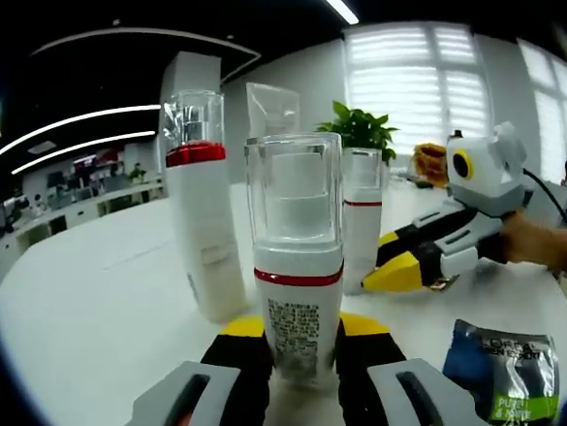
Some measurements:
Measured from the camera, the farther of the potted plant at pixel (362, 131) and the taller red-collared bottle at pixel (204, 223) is the potted plant.
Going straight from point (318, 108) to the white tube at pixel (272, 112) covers 257.3 cm.
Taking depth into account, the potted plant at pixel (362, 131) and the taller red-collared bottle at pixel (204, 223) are 80.0 cm apart.
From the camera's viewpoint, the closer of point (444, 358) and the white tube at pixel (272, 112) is point (444, 358).
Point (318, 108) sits 236.8 cm from the camera.
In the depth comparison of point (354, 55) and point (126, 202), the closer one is point (354, 55).
